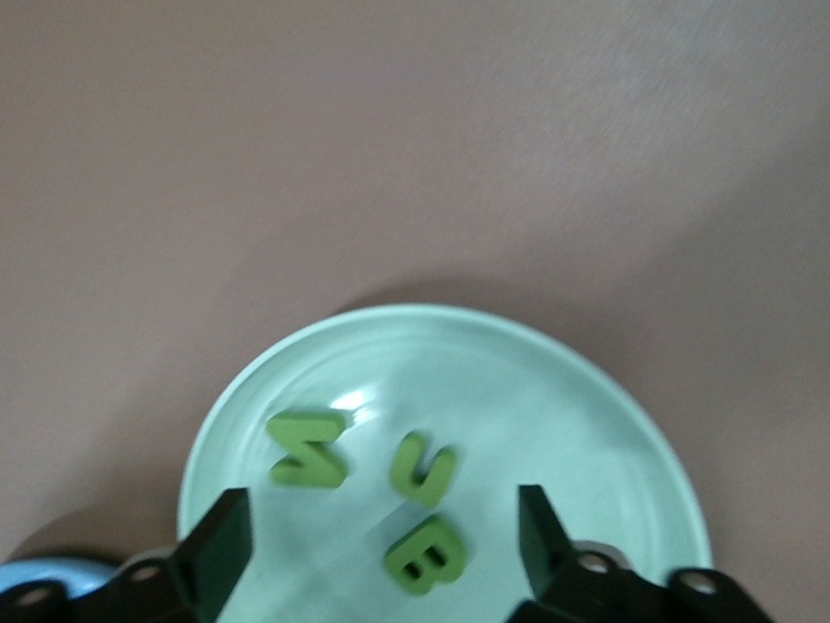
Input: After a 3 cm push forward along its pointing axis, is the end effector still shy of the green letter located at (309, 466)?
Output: yes
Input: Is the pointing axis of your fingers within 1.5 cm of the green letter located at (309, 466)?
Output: no
